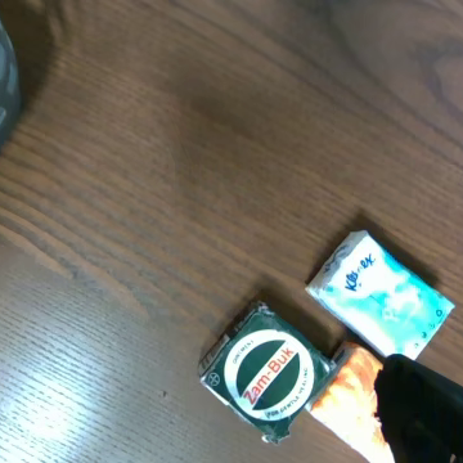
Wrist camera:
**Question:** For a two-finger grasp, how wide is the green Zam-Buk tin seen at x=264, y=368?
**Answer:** 0.066 metres

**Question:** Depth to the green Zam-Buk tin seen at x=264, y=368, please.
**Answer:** 0.261 metres

